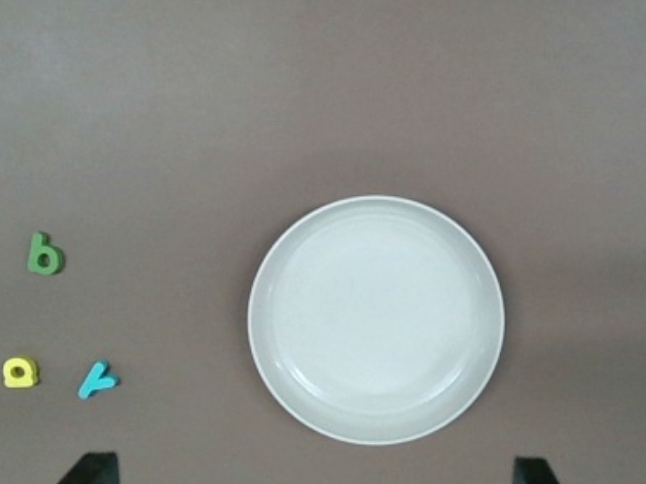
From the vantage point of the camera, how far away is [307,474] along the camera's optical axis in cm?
56.5

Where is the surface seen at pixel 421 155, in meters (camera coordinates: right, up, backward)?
(0.077, 0.067, -0.518)

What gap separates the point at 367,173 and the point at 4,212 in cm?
29.6

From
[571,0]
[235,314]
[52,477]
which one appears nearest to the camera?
[571,0]

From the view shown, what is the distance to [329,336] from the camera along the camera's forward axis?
53.9 centimetres

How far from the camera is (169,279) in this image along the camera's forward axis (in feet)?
1.805

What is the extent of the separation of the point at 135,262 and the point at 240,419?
0.511ft

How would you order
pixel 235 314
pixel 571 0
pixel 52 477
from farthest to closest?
pixel 52 477
pixel 235 314
pixel 571 0

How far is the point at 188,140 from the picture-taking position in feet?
1.745

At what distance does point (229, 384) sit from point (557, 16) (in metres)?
0.392

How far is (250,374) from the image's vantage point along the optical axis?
0.557 metres

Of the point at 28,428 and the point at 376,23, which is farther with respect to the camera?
the point at 28,428

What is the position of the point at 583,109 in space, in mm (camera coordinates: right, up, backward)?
(202, 103, -502)

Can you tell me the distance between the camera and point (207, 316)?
552 mm

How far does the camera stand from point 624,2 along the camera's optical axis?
1.602 ft

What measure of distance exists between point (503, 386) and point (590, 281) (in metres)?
0.110

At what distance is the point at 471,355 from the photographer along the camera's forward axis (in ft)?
1.724

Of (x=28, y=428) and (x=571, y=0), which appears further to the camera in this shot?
(x=28, y=428)

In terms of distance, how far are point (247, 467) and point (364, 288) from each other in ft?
0.606

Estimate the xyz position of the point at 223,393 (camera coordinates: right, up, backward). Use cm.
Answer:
(-8.2, -12.6, -56.1)

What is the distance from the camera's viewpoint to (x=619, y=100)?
0.499 metres

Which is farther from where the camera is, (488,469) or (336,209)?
(488,469)

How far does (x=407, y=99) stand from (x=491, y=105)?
66 mm
